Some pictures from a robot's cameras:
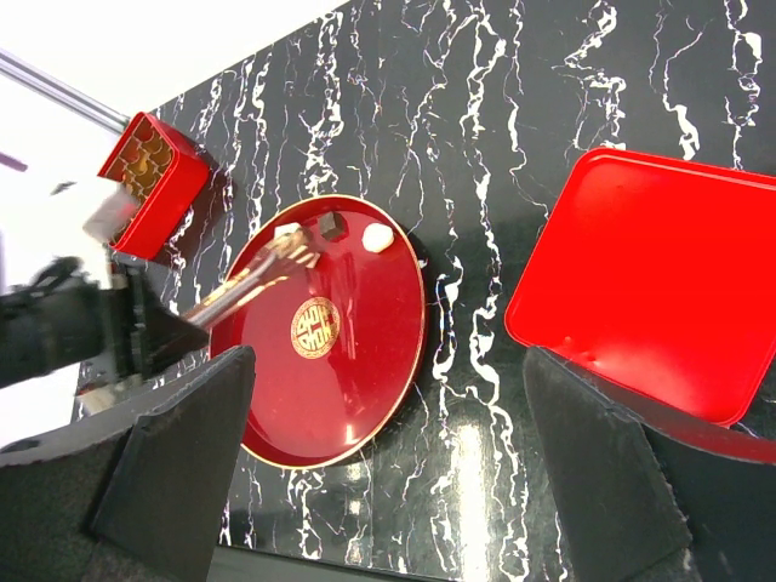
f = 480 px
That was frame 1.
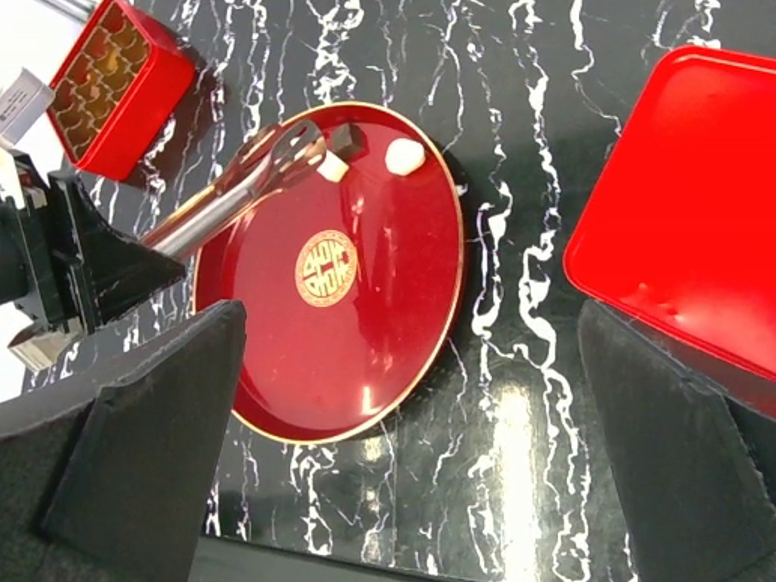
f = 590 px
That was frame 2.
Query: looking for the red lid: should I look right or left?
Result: right
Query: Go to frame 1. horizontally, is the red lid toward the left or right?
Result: right
